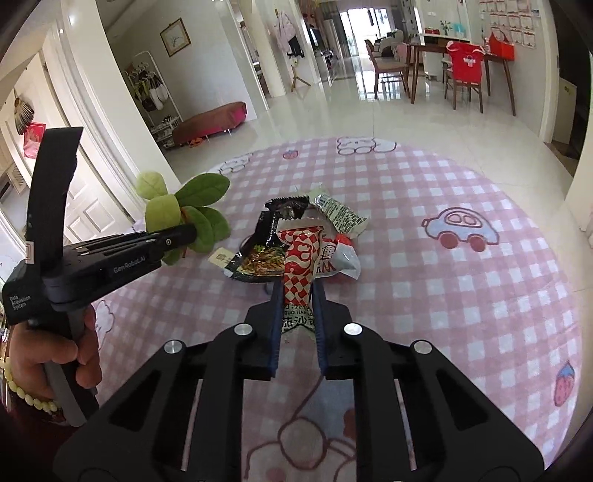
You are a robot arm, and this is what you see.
Which of the two, the spot at pixel (243, 149) or the spot at pixel (384, 214), is further from the camera? Tell me briefly.
Answer: That would be the spot at pixel (243, 149).
Can you see a small cream tag? True or false?
Answer: True.
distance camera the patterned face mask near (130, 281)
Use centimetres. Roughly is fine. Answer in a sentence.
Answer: I can't answer that: there isn't a patterned face mask in the photo.
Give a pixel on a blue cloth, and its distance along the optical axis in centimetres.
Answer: I can't see the blue cloth here.
What's the camera depth reading for the spot at pixel (297, 148) in centimetres? Roughly is fine. Tell me briefly.
Answer: 31 cm from the camera.
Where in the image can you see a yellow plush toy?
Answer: I don't see any yellow plush toy in this image.
